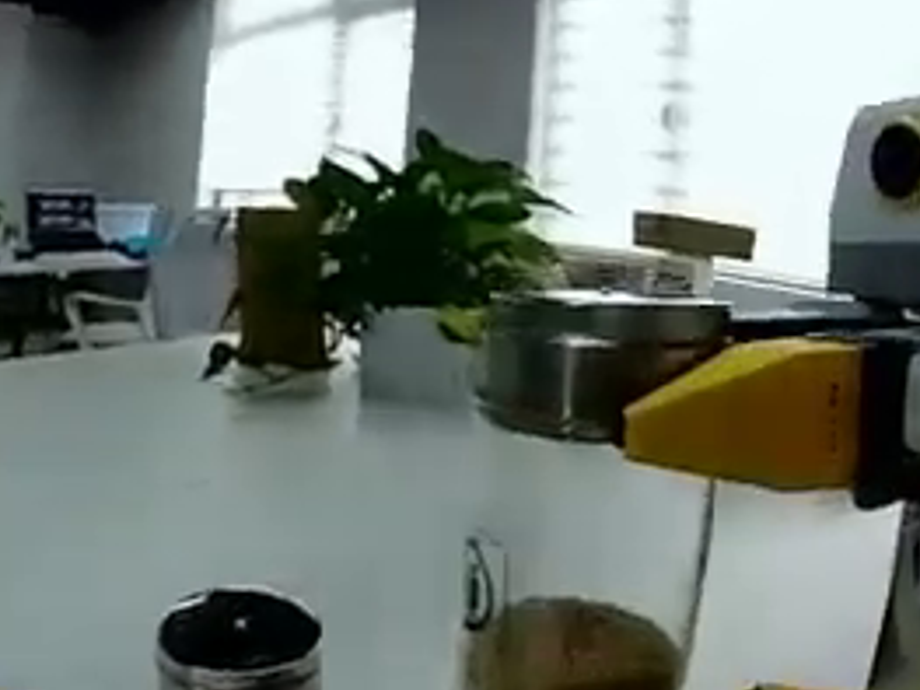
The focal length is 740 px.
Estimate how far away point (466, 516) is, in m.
0.626
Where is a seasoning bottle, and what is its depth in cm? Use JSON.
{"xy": [582, 558], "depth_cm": 13.1}
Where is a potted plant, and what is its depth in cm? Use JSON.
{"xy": [428, 243], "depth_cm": 96.6}
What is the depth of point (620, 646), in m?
0.133
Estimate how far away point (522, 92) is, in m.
2.631
